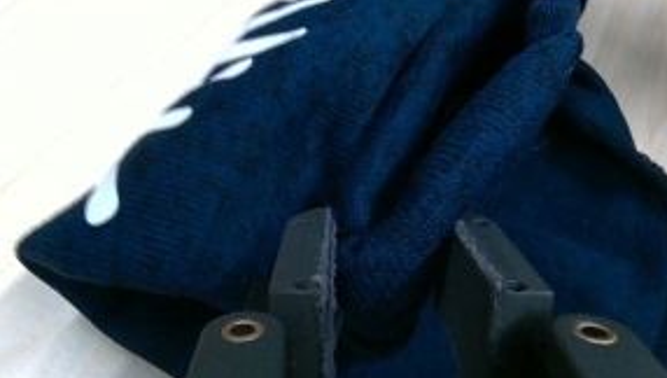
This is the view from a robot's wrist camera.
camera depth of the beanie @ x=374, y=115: 12.8 cm
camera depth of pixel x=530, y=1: 14.3 cm
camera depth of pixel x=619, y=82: 26.5 cm
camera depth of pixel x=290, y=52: 14.0 cm
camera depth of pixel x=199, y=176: 13.0 cm
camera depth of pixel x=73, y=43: 22.7 cm
